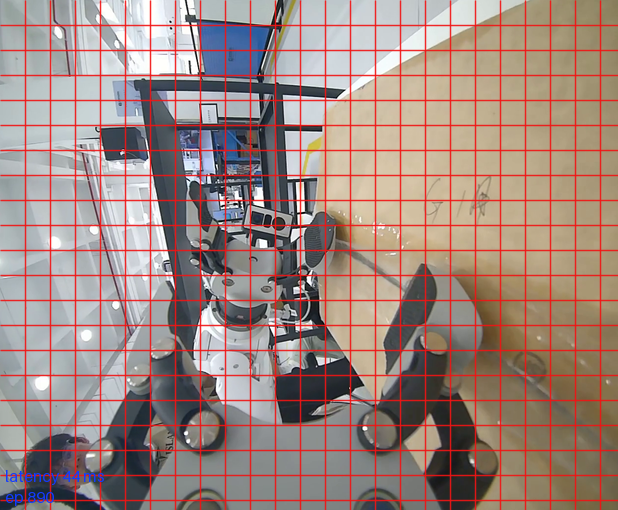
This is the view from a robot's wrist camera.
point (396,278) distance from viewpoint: 15 centimetres
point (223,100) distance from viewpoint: 282 centimetres
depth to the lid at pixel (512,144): 8 centimetres
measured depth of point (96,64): 322 centimetres
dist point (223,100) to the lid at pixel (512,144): 349 centimetres
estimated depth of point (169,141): 67 centimetres
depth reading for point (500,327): 9 centimetres
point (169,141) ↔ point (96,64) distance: 462 centimetres
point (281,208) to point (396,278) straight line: 57 centimetres
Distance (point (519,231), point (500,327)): 4 centimetres
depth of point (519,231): 8 centimetres
